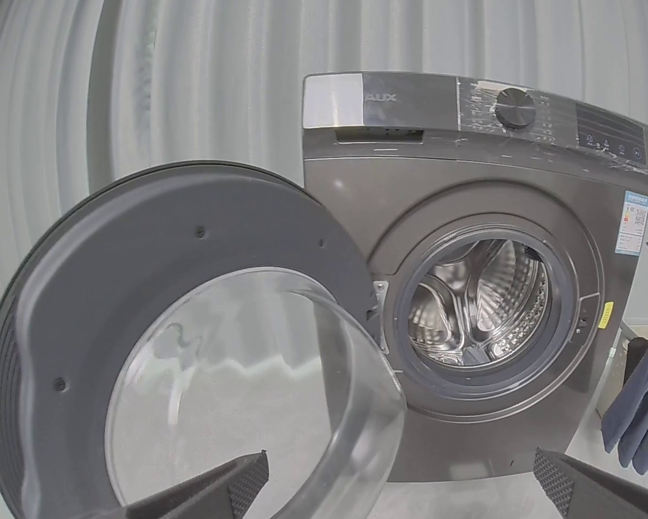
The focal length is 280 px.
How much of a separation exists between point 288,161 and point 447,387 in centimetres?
80.3

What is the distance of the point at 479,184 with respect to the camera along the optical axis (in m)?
0.366

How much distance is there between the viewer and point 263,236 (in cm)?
23.9

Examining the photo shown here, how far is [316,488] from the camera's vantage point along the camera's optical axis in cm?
29.6

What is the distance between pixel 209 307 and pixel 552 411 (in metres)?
0.649

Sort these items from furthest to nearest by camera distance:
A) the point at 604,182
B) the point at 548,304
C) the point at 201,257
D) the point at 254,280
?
the point at 548,304, the point at 604,182, the point at 254,280, the point at 201,257

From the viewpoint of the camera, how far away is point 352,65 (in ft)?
2.673

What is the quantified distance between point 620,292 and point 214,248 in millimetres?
612

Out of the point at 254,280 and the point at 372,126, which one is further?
the point at 372,126

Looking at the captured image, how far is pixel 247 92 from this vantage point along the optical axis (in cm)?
89.8

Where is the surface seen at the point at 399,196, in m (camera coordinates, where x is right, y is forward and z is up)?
(0.102, 0.390, 0.091)

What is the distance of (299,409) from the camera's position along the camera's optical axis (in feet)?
0.954

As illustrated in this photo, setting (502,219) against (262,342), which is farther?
(502,219)

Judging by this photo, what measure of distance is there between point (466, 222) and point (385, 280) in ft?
0.500

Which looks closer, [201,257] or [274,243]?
[201,257]

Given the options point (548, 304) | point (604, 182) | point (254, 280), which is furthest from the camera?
point (548, 304)

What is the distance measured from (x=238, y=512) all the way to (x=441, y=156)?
41.1 cm

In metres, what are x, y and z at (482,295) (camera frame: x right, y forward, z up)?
(0.419, 0.674, -0.088)

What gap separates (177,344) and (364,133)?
1.101 feet

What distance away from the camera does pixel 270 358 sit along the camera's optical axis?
0.843ft

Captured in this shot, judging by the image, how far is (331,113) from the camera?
37.6cm

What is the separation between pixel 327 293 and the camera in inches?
12.34

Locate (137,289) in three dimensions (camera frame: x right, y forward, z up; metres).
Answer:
(-0.115, 0.165, -0.014)
